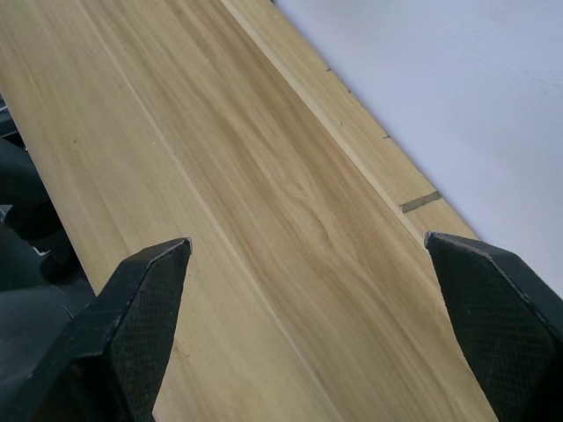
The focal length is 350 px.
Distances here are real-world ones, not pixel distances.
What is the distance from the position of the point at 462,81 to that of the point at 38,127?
1.067 ft

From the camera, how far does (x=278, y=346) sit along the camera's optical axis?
0.689ft

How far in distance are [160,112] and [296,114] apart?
112 millimetres

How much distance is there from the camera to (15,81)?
270 mm

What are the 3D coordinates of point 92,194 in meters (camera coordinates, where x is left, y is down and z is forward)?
(0.129, -0.012, 0.236)

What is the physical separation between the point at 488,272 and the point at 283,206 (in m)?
0.185

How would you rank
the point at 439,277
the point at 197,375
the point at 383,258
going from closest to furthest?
the point at 439,277 < the point at 197,375 < the point at 383,258

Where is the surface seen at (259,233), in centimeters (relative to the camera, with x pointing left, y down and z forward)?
(1.4, 1.5, 24.1)

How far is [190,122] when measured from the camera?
273 mm

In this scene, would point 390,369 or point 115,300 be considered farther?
point 390,369

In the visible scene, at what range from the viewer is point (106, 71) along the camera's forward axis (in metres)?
0.285

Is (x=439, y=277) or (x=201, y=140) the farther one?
(x=201, y=140)

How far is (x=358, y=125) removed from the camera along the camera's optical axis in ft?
0.997

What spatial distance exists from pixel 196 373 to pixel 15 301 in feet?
0.658

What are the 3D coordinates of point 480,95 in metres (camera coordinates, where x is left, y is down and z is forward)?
(-0.151, -0.088, 0.255)

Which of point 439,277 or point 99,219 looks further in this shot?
point 99,219

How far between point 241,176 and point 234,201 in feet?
0.074

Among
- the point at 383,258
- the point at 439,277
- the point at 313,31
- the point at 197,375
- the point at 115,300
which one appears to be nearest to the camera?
the point at 115,300

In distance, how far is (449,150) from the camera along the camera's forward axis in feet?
0.975

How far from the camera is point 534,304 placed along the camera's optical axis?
62 millimetres

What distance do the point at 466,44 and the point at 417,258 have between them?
0.161m

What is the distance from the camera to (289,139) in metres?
0.283

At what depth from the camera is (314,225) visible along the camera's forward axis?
25.1 centimetres
